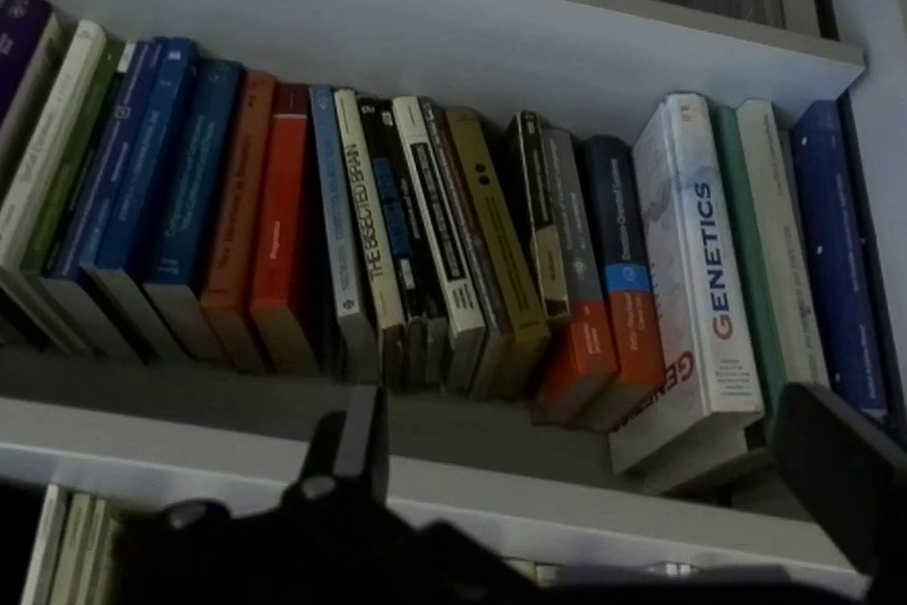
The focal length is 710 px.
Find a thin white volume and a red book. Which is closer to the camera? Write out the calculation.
Thin white volume: pixel (34, 597), depth ≈ 40.5 cm
Red book: pixel (280, 299), depth ≈ 54.8 cm
Depths: 40.5 < 54.8
Answer: thin white volume
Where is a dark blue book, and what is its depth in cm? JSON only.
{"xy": [836, 266], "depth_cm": 52.2}
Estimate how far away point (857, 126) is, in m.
0.559
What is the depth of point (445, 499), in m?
0.366
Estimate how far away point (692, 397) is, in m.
0.517
